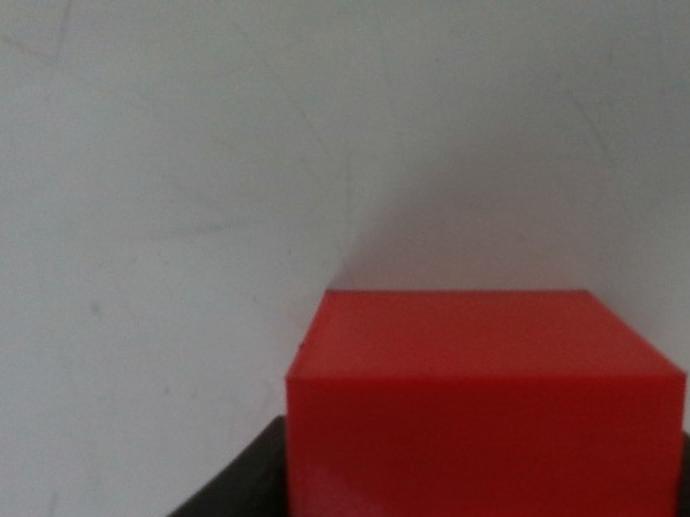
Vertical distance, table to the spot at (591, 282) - 0.0 centimetres
